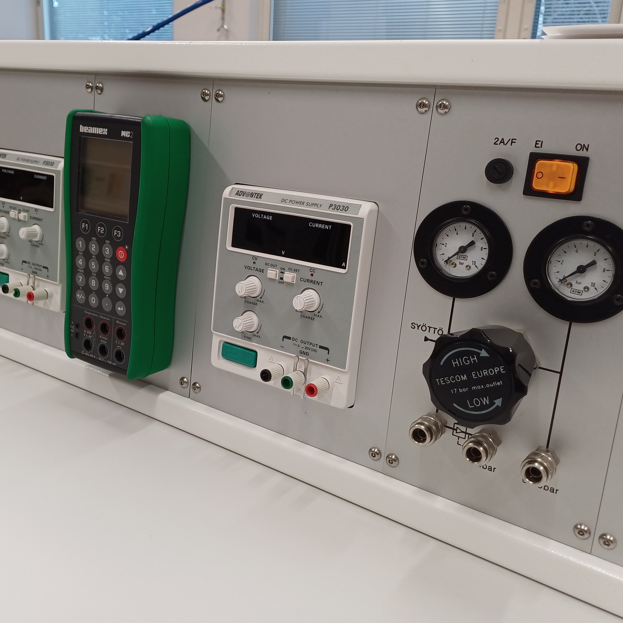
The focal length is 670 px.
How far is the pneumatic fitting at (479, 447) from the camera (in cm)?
41.5
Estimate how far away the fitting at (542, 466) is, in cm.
39.6
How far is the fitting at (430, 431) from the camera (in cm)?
43.5
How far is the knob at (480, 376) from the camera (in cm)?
41.7
